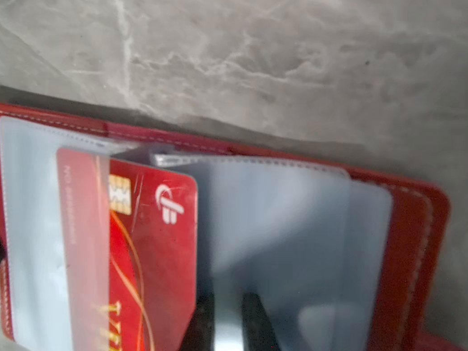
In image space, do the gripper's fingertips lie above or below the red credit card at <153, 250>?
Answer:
Below.
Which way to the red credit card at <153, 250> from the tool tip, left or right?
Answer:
Left.
